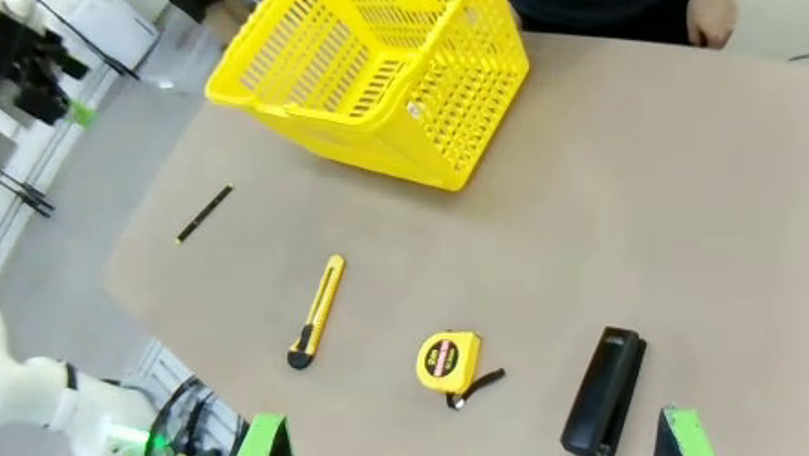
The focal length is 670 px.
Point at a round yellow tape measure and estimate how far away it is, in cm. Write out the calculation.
Location: (449, 358)
Edges: (427, 385), (481, 346)
Size in pixels = √((481 - 427)² + (385 - 346)²) = 67 px
True size ≈ 6.4 cm
Depth = focal length × true size / size in pixels = 670 × 6.4 / 67 = 64.0 cm
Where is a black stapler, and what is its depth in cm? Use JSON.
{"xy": [590, 436], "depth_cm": 49.9}
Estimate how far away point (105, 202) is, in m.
3.198
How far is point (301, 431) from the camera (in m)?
0.705
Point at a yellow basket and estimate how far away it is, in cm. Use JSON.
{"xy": [383, 59], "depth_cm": 94.8}
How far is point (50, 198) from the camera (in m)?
3.690
